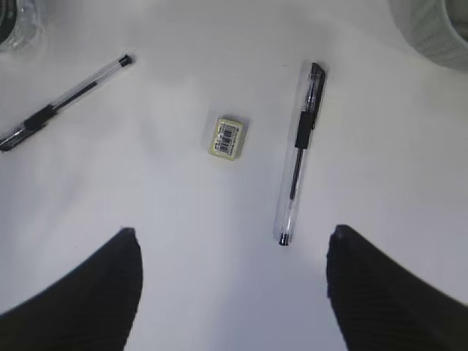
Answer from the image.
### the eraser how wide
Reply in plain English.
Around 2.6 centimeters, I'd say.

